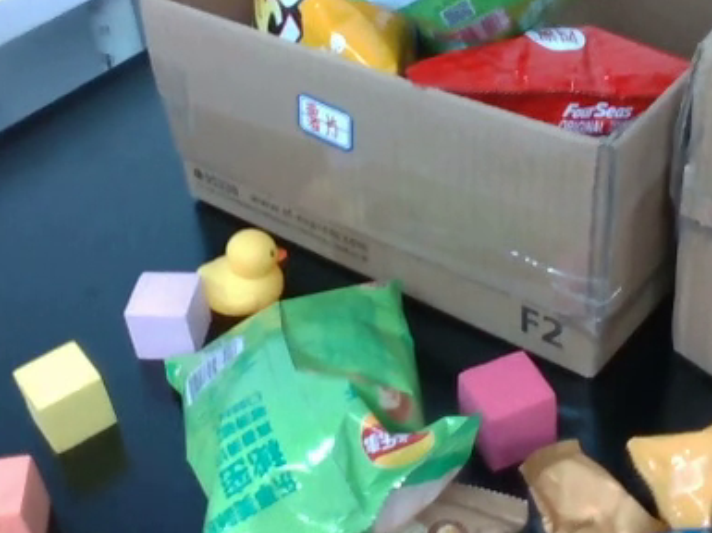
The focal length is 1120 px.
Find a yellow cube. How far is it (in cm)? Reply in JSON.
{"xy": [63, 391], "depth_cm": 57.7}
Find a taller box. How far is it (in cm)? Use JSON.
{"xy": [527, 228], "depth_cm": 54.6}
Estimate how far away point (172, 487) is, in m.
0.563
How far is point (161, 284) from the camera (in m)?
0.633
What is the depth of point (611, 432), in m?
0.566
